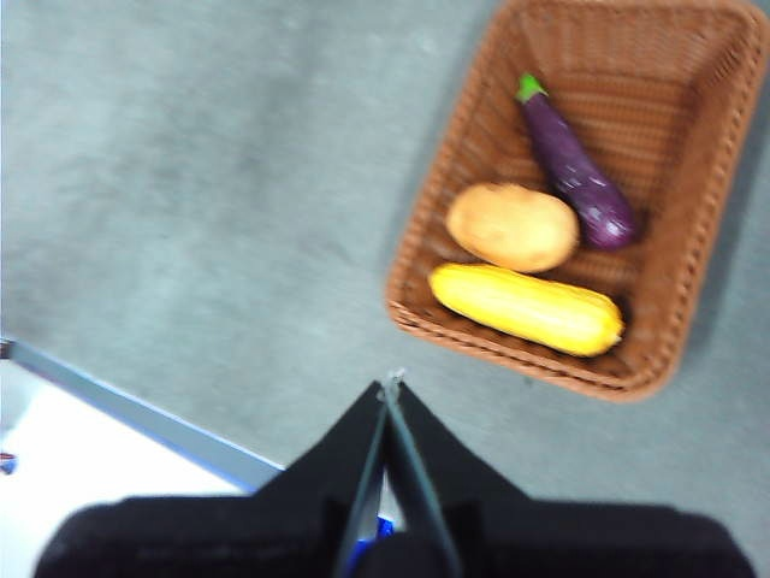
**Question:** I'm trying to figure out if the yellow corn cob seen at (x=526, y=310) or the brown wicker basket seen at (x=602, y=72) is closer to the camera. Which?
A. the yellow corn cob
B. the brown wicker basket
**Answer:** A

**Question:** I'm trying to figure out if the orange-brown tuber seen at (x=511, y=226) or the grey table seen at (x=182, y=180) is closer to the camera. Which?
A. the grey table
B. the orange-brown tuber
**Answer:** B

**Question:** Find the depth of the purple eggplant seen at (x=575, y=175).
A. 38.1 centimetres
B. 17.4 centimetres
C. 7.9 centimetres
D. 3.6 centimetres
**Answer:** A

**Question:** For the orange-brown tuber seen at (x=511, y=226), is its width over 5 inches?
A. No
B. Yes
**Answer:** A

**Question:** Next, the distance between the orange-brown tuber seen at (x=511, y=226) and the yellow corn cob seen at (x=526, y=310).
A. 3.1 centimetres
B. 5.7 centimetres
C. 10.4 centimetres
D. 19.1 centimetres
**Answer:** B

